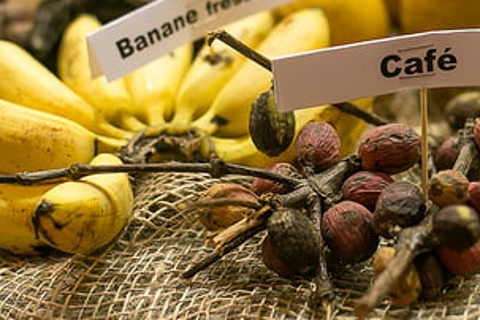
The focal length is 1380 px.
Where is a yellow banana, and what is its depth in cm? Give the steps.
Location: (301, 118)
Opposite edges: (217, 156), (369, 103)
Size in pixels = √((369 - 217)² + (156 - 103)²) = 161 px
True size ≈ 5.2 cm
Depth = focal length × true size / size in pixels = 1380 × 5.2 / 161 = 44.6 cm
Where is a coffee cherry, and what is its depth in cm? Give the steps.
Location: (349, 232)
Opposite edges: (336, 203), (361, 260)
Size in pixels = √((361 - 336)² + (260 - 203)²) = 62 px
True size ≈ 1.7 cm
Depth = focal length × true size / size in pixels = 1380 × 1.7 / 62 = 37.8 cm
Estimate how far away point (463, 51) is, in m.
0.393
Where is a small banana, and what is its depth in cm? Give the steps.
Location: (260, 78)
Opposite edges: (206, 132), (320, 10)
Size in pixels = √((320 - 206)² + (132 - 10)²) = 167 px
True size ≈ 5.6 cm
Depth = focal length × true size / size in pixels = 1380 × 5.6 / 167 = 46.3 cm
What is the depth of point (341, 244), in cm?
37.5
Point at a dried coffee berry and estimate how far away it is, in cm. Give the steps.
Location: (295, 240)
Opposite edges: (276, 209), (312, 270)
Size in pixels = √((312 - 276)² + (270 - 209)²) = 71 px
True size ≈ 1.9 cm
Depth = focal length × true size / size in pixels = 1380 × 1.9 / 71 = 36.9 cm
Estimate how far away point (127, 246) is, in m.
0.415
